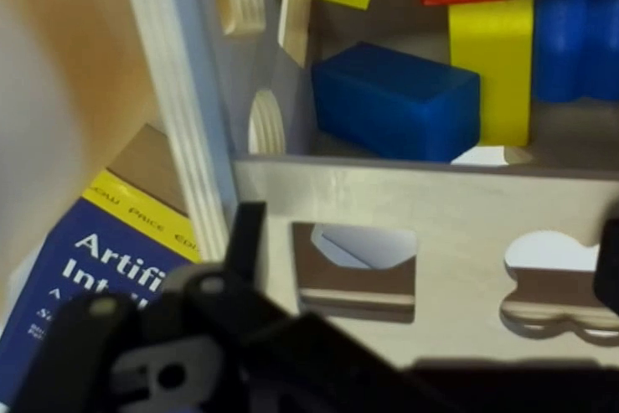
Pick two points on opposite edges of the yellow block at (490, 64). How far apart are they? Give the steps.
Actual span ≈ 5.1 cm
Endpoints: (490, 2), (490, 145)
Apparent span = 145 - 2 = 143 px
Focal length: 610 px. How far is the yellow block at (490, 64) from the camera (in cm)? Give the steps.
Depth = focal length * actual span / apparent span = 610 * 5.1 / 143 = 21.8 cm
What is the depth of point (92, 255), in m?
0.31
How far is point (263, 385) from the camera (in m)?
0.09
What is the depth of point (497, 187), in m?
0.15
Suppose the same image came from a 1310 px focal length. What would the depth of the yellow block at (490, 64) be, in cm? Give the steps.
Depth = focal length * actual span / apparent span = 1310 * 5.1 / 143 = 46.7 cm
